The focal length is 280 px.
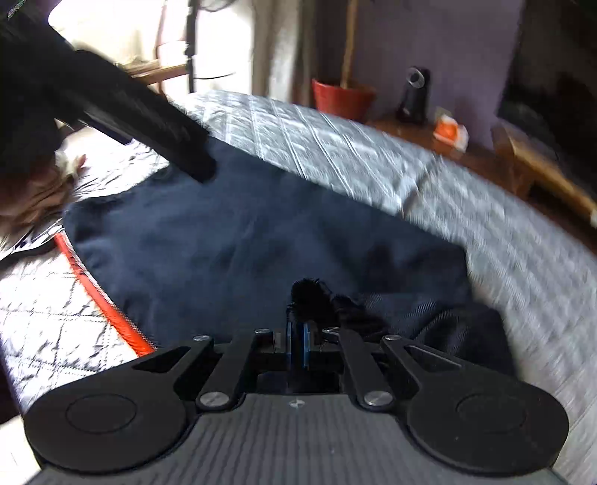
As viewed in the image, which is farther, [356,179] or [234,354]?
[356,179]

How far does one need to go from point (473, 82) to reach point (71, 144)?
1.401 meters

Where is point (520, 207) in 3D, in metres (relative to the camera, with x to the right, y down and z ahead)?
(0.390, -0.080, 0.362)

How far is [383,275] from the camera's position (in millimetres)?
234

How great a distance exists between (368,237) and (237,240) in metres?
0.124

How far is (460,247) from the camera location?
270mm

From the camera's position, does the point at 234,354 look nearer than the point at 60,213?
Yes

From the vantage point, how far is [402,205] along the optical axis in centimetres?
31.2

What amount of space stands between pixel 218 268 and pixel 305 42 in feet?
3.797

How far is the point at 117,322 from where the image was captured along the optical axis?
0.579 ft

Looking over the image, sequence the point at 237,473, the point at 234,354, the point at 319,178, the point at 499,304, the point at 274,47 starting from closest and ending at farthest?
the point at 237,473, the point at 234,354, the point at 499,304, the point at 319,178, the point at 274,47

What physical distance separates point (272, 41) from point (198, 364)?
1.231 metres

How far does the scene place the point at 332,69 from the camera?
1107 mm

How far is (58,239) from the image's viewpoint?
0.225 metres

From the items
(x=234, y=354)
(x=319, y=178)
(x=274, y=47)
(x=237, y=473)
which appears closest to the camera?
(x=237, y=473)

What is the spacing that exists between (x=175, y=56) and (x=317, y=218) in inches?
54.91

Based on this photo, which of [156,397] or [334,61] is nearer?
[156,397]

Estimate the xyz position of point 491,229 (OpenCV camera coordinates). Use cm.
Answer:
(26.1, -3.2, 30.3)

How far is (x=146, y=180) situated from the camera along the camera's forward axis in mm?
309

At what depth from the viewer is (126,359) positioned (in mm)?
159

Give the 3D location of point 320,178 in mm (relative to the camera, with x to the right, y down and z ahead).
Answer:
(30, -93, 334)

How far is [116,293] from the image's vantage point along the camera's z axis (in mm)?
194

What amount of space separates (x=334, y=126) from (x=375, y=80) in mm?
883
